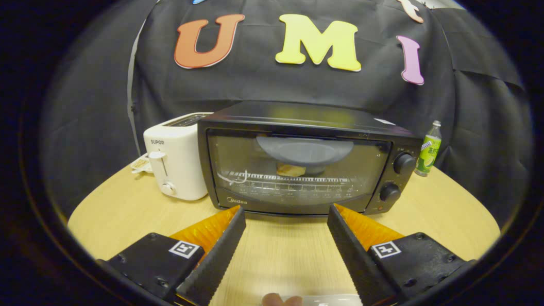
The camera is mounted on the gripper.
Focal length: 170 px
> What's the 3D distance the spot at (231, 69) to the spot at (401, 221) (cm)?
71.4
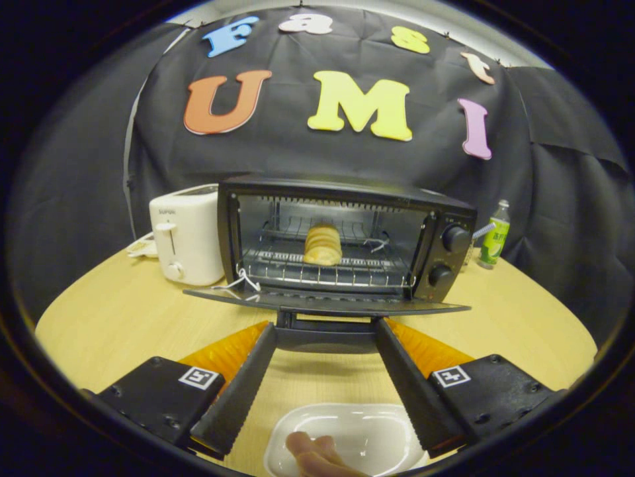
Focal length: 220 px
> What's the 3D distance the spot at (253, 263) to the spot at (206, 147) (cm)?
54.0
